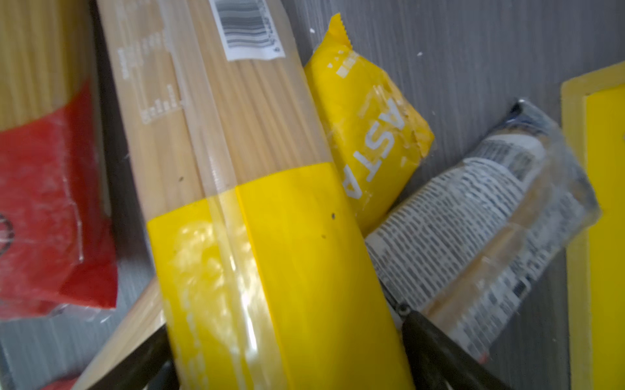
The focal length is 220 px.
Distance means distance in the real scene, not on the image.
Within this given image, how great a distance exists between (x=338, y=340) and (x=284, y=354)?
0.055ft

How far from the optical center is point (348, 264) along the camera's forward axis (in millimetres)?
77

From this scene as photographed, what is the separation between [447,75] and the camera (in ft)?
0.489

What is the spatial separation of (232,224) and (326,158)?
0.144 feet

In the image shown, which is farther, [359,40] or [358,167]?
[359,40]

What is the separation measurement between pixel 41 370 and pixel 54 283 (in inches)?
3.44

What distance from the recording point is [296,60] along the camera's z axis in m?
0.094

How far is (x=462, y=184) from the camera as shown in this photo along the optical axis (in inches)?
4.50

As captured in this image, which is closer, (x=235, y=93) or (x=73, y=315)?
(x=235, y=93)

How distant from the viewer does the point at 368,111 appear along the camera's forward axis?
4.58 inches

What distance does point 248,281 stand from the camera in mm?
66

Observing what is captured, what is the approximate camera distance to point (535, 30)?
15.4 cm

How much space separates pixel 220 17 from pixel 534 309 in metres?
0.279

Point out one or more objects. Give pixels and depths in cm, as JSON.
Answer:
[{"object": "dark blue bag", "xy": [474, 219], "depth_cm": 10.9}]

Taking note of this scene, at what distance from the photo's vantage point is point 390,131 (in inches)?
4.65

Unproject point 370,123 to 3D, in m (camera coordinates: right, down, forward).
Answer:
(0.038, -0.036, 0.116)

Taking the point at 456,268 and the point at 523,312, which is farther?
the point at 523,312

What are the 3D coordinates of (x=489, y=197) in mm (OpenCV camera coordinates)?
(99, 0, 113)
